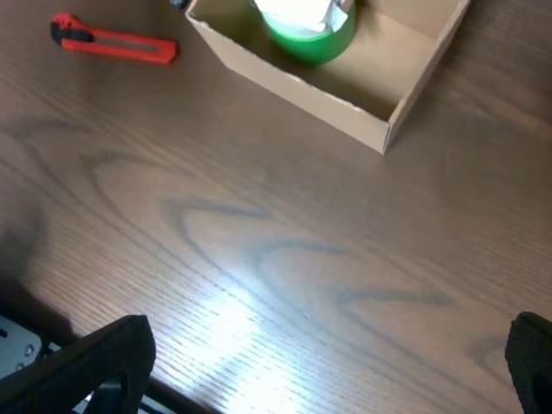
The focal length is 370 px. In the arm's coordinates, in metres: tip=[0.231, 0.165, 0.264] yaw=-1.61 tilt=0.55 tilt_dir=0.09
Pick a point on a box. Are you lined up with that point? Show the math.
Box: at (358, 91)
Spot straight below the gripper: (351, 273)
Error right in the picture ≈ 0.007 m
Error up in the picture ≈ 0.183 m
Picture right, in the arm's axes = (cos(yaw), sin(yaw)) = (cos(-1.61), sin(-1.61)) = (-0.039, -0.999)
Picture up, in the arm's axes = (-sin(yaw), cos(yaw)) = (0.999, -0.039)
Move = error right * picture right + error up * picture up = 0.007 * (-0.039, -0.999) + 0.183 * (0.999, -0.039) = (0.183, -0.014) m
Goal = tip + move = (0.231, 0.165) + (0.183, -0.014) = (0.414, 0.151) m
Length of the move = sqrt(0.183^2 + (-0.014)^2) = 0.184 m
Lined up (within 0.02 m)? 0.184 >= 0.02, so no
